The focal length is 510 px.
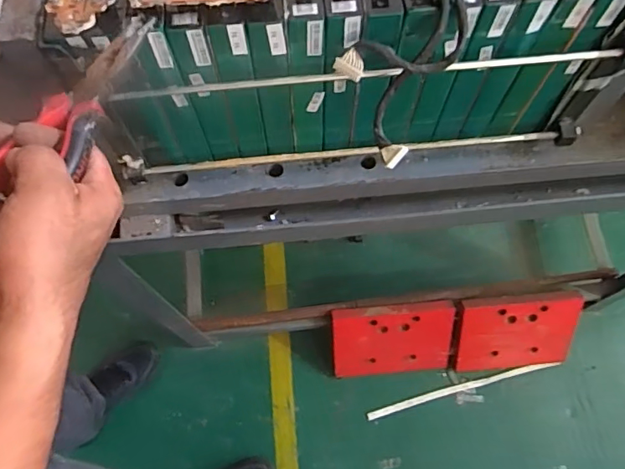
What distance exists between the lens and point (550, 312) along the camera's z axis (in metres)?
1.121

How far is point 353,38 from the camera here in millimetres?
414

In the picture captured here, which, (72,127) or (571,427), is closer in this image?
(72,127)

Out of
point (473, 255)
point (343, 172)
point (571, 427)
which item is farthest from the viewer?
point (473, 255)

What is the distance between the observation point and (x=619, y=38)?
0.439 meters

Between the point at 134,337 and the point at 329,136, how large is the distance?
871mm

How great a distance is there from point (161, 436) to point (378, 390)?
51.0 centimetres

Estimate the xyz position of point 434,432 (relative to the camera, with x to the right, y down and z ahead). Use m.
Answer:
(0.278, 0.452, 1.162)

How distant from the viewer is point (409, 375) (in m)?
1.214

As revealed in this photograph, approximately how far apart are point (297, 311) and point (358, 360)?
0.190 m

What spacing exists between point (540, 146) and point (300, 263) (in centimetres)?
86.6

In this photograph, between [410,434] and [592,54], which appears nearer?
[592,54]

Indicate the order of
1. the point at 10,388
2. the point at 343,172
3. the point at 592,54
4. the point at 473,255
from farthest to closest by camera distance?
the point at 473,255, the point at 343,172, the point at 592,54, the point at 10,388

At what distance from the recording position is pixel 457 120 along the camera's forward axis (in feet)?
1.864

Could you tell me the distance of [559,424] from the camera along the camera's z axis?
112.7 centimetres

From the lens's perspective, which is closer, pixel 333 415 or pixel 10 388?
pixel 10 388

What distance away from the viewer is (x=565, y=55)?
0.439 metres

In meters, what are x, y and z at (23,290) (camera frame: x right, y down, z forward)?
(-0.155, 0.030, 0.273)

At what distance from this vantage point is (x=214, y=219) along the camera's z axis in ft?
2.074

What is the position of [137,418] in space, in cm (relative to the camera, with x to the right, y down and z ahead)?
(-40.8, 42.9, 118.9)

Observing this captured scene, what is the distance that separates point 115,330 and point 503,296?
91.2 centimetres

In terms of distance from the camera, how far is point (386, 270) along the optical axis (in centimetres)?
133.4

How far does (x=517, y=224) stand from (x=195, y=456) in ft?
3.217
